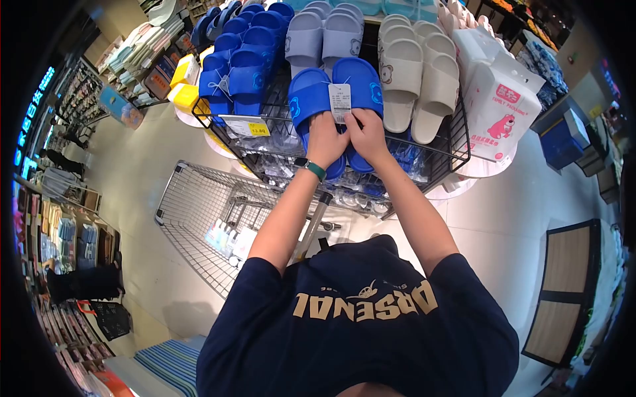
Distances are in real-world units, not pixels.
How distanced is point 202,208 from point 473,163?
131.5 centimetres

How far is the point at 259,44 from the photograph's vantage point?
1.385 ft

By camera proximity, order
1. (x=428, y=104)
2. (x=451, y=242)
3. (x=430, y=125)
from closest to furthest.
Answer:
(x=451, y=242)
(x=428, y=104)
(x=430, y=125)

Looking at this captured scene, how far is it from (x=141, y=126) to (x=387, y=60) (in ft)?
9.434

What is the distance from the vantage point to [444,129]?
1.791ft

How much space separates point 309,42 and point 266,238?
50.5 centimetres

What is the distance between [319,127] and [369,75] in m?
0.169

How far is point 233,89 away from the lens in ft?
1.466

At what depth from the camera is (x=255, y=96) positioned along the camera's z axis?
0.474 meters

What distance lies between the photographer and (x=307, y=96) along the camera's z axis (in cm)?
39.3

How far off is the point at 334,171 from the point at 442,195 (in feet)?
1.951

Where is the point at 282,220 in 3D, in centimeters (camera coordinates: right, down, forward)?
(-7.9, 3.7, 36.3)

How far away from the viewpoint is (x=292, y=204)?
372mm

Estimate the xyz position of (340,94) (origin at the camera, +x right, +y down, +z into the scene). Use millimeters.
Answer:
(28, -198, 344)

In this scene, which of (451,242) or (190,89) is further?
(190,89)

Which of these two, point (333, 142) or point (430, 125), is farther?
point (430, 125)

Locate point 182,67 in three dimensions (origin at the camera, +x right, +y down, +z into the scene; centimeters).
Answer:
(-61.8, -57.0, 57.3)

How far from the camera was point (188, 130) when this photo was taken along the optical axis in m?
1.502

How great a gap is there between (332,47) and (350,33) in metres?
0.064

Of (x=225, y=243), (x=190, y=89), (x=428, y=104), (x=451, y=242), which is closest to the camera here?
(x=451, y=242)

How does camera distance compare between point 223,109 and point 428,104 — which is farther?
point 223,109

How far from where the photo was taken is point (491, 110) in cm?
35.3

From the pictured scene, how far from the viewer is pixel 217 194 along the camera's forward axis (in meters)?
1.069
